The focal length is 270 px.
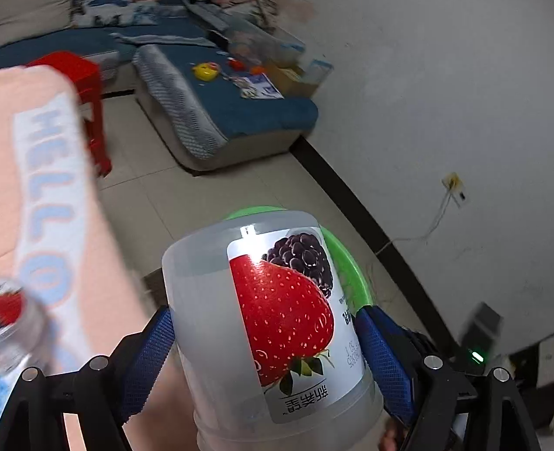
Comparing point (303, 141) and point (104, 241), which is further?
point (303, 141)

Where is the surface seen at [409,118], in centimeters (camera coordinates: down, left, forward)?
(-54.6, -67.3, 116.7)

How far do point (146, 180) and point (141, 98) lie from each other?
0.548m

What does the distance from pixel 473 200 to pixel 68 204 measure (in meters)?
1.495

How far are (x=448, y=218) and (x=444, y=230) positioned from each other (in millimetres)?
72

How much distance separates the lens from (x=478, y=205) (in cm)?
108.0

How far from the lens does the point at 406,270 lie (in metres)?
1.441

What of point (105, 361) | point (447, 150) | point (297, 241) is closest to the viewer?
point (105, 361)

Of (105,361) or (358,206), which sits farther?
(358,206)

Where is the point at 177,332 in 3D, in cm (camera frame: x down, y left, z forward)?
(4.3, 4.0, 9.8)

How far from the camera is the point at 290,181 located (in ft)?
4.979

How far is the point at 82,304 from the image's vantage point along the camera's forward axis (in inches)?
6.72

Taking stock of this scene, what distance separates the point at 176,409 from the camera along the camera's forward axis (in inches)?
6.44

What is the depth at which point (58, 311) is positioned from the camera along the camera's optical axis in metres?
0.155

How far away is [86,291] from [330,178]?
1.517m

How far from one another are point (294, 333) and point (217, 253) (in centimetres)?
3.9

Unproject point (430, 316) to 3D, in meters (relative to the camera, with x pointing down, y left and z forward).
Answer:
(0.552, -0.967, 1.411)

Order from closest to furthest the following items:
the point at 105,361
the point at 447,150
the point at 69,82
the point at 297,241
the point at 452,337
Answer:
the point at 105,361 < the point at 297,241 < the point at 69,82 < the point at 447,150 < the point at 452,337

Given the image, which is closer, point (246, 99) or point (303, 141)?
point (246, 99)

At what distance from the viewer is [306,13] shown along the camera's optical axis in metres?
1.234

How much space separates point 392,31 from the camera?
3.318 feet

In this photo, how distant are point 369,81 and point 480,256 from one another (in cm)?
109.7

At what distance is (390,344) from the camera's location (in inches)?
3.28
